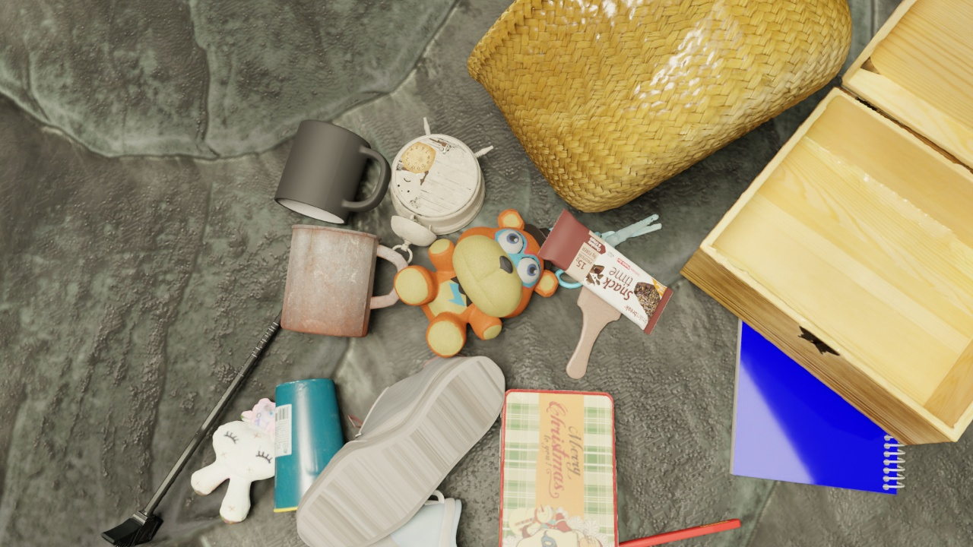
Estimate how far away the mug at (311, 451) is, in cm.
69.6
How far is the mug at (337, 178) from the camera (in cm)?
73.0
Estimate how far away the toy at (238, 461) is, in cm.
71.1
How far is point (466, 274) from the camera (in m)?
0.661
